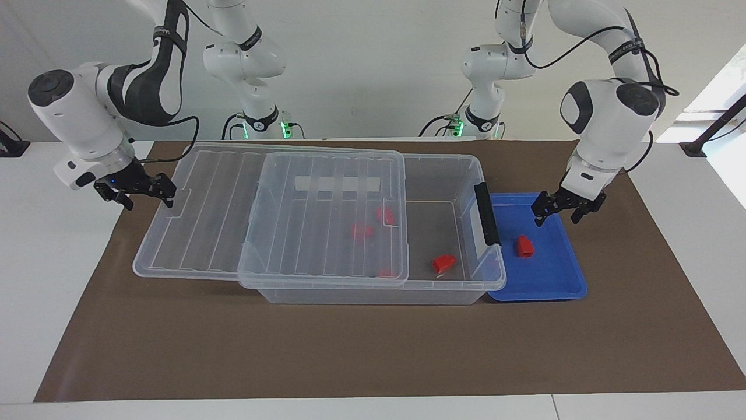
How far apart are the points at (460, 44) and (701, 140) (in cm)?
98.5
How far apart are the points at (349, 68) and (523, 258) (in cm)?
119.9
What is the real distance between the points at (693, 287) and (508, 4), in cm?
91.0
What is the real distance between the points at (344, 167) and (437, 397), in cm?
58.6
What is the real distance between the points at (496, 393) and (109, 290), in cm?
97.7
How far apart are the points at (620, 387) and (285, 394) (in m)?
0.750
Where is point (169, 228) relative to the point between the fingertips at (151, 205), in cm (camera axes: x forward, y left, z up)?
-3.8, -6.6, -5.3
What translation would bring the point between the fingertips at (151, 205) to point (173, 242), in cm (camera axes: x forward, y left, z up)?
-5.4, -8.3, -8.3
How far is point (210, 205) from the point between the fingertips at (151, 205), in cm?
13.7
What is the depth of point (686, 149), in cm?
126.2
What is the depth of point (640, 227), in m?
1.061
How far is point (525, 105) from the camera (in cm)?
193.4
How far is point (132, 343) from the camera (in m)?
0.840
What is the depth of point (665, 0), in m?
1.513
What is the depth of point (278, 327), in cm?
87.0
